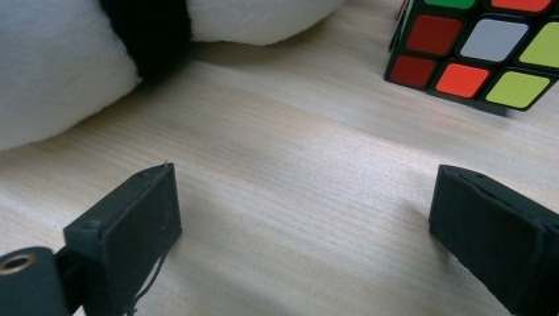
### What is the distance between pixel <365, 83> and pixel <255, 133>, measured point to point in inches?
2.2 in

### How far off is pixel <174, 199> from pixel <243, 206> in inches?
1.1 in

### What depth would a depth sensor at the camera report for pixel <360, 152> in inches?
4.4 in

